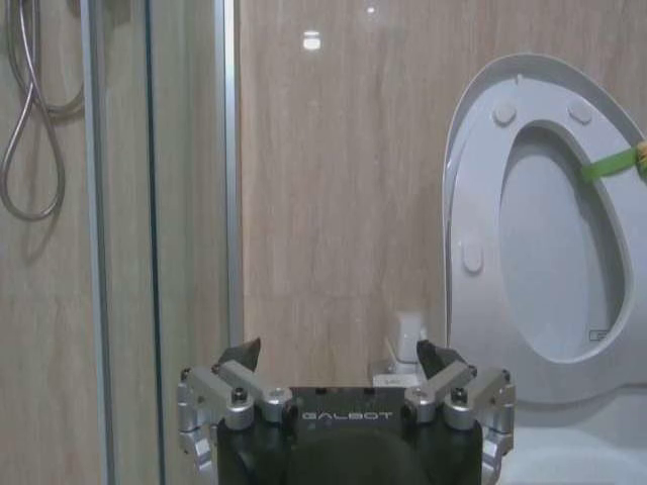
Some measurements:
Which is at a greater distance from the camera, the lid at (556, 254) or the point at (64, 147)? The point at (64, 147)
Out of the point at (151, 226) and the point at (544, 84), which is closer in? The point at (151, 226)
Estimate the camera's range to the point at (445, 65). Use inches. 32.4 inches
